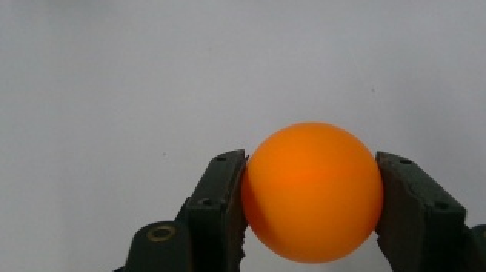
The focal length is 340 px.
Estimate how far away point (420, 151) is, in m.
0.182
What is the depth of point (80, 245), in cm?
17.4
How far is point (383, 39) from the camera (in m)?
0.209
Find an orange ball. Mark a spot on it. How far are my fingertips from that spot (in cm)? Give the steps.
Where the fingertips would meet: at (302, 171), depth ~ 11.2 cm
Orange ball: at (311, 189), depth ~ 7.9 cm
Ahead = object depth - fingertip depth = 7.9 - 11.2 = -3.3 cm
Right of the fingertips ~ -0.1 cm
Down from the fingertips ~ 0.2 cm
Distance = sqrt(ahead**2 + right**2 + down**2) = sqrt((-3.3)**2 + (-0.1)**2 + 0.2**2) = 3.3 cm
